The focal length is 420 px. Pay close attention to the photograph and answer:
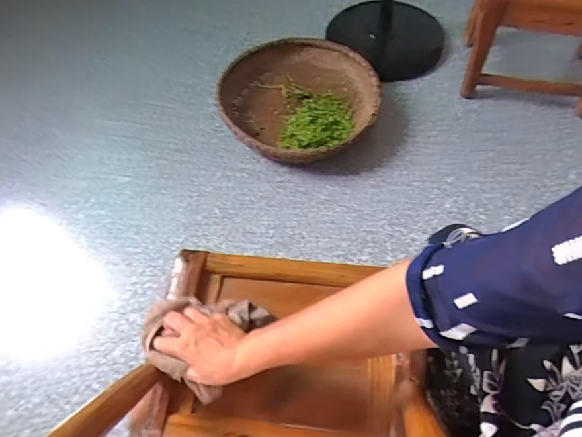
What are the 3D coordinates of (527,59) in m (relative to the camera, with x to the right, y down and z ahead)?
(0.686, -0.459, 1.205)

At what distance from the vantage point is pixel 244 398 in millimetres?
533

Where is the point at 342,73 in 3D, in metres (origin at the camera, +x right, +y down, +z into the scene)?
(0.145, -0.404, 1.166)

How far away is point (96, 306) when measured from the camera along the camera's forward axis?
2.980ft

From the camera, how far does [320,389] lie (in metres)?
0.534

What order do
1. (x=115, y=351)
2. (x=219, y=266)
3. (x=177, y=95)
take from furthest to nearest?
(x=177, y=95)
(x=115, y=351)
(x=219, y=266)

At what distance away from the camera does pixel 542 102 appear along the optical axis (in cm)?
110.0

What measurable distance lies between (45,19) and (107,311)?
56.26 inches

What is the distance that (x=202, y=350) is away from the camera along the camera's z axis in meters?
0.467

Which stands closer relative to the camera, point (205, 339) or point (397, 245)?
point (205, 339)

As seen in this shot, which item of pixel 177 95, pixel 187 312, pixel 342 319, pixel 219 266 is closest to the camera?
pixel 342 319

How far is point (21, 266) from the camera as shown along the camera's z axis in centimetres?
96.8

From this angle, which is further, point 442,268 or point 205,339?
point 205,339

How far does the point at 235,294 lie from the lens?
609 millimetres

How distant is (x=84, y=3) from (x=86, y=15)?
4.7cm

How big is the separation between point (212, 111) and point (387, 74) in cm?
63.9

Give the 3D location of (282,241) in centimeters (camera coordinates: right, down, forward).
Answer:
(-2.0, 5.3, 96.5)

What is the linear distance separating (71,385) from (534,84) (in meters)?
1.261

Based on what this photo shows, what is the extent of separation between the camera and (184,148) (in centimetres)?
111.5

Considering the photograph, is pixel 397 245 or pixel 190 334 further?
pixel 397 245

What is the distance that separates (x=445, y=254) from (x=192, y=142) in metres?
0.902

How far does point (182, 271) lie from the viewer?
0.599 metres

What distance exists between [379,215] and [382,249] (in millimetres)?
90
